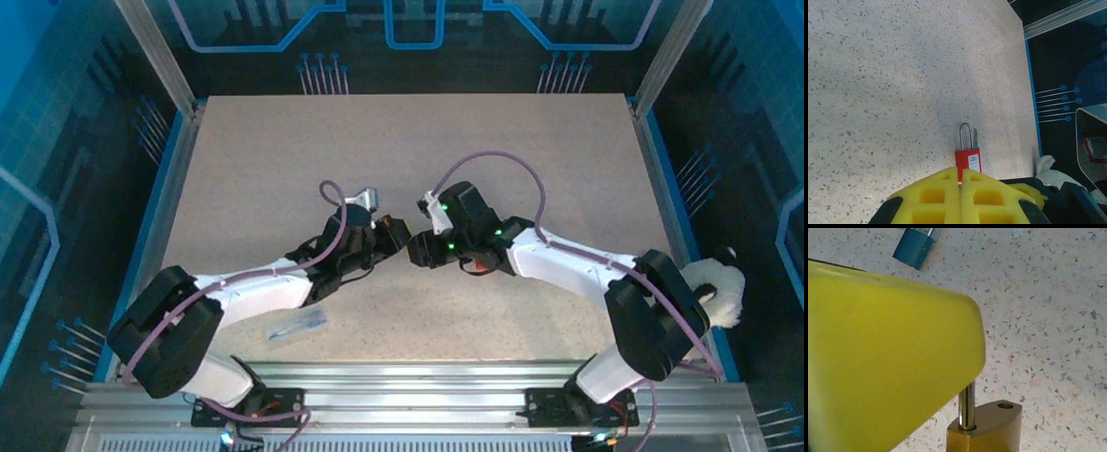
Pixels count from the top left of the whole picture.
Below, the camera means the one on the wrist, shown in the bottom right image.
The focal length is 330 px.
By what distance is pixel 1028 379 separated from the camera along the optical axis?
0.188 m

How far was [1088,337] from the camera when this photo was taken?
6.88 inches

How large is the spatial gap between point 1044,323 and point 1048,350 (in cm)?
1.6

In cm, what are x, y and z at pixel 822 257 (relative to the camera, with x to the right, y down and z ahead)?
(-12.0, -7.3, 30.4)

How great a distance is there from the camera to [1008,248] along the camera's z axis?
21.0 cm

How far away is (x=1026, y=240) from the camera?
204mm

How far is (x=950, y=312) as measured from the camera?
0.063 metres

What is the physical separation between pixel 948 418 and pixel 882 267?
0.130m

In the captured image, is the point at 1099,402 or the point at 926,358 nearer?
the point at 926,358

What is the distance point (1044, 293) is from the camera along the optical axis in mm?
192

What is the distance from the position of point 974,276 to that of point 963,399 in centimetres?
14.9

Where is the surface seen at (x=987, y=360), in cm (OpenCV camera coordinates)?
(1.9, 1.3, 20.3)

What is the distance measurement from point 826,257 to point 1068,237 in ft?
0.694

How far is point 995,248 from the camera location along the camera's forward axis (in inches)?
8.44

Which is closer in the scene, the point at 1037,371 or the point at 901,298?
the point at 901,298

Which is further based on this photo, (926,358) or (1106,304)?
(1106,304)

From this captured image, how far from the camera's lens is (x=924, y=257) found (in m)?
0.240

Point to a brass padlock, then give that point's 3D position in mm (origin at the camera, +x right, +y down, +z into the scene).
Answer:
[984,449], at (7, 29, 87)
